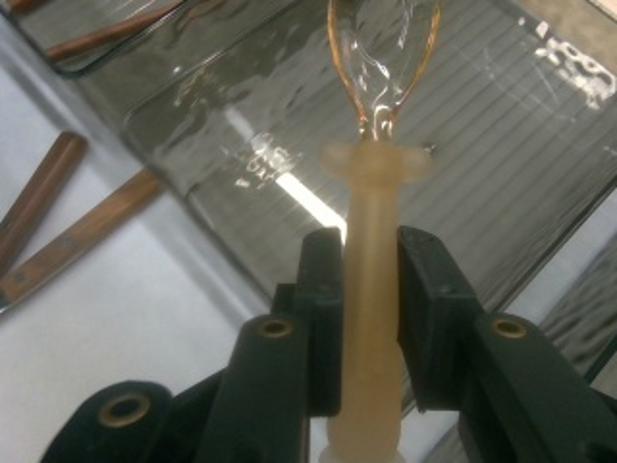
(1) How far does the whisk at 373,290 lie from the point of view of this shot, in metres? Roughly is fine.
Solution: Around 0.08 m
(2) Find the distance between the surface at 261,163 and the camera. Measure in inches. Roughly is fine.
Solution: Around 10 in
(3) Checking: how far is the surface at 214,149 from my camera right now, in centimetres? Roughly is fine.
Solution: Around 23 cm
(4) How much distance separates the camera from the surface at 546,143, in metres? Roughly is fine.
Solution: Around 0.25 m
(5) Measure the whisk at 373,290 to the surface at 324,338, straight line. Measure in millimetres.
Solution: Around 14 mm
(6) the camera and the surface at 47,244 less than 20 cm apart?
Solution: No
